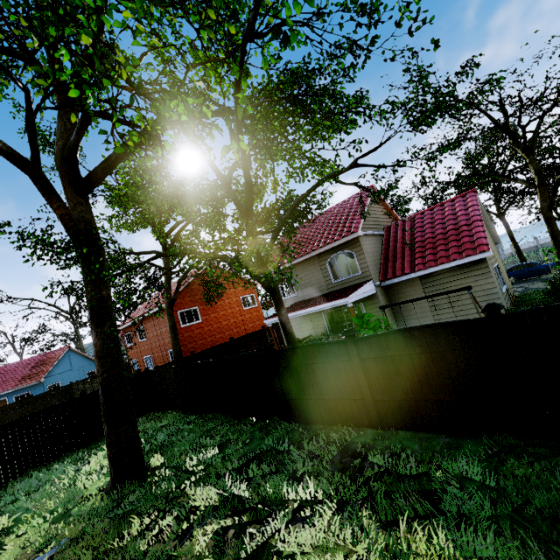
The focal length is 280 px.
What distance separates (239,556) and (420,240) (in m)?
15.5

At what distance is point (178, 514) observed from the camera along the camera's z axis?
6.11 meters

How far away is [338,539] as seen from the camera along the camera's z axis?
170 inches

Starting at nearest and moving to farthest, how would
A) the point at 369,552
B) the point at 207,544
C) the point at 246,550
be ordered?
the point at 369,552, the point at 246,550, the point at 207,544

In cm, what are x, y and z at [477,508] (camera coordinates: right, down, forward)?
(291, 338, 413)

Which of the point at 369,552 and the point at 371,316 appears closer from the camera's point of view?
the point at 369,552

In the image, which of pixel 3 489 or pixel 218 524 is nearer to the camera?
pixel 218 524

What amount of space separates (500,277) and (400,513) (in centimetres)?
1512

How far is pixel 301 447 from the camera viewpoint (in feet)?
23.4

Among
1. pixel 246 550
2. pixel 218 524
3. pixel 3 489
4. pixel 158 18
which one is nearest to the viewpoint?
pixel 246 550

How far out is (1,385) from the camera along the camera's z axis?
32.9 m

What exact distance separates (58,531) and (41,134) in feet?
70.2

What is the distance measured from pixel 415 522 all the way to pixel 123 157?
12.8 m

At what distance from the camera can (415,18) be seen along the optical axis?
19.6 ft

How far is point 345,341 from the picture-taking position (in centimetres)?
721

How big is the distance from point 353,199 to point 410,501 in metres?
17.4

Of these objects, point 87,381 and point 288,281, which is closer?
point 288,281

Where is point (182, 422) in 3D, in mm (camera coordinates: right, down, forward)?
(-4268, 6221, 12250)

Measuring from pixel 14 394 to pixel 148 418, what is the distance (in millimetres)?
30443

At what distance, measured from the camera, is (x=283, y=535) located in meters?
4.68

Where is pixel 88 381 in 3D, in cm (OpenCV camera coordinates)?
(-1792, 947, 2625)

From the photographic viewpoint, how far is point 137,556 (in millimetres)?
5090

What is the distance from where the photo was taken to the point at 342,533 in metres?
4.33
